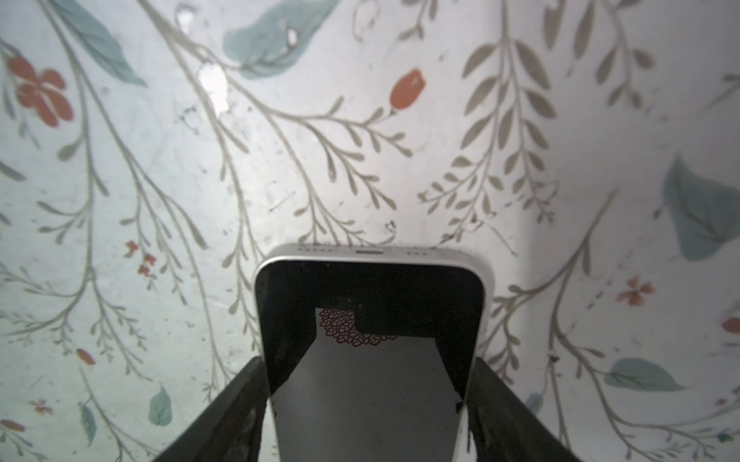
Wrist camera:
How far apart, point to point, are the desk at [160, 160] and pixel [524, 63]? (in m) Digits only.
0.099
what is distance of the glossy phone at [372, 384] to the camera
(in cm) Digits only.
9.4
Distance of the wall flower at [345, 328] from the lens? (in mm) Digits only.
86
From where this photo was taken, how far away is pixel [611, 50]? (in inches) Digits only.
2.4
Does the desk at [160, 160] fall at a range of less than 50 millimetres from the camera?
no
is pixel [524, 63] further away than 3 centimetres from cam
yes
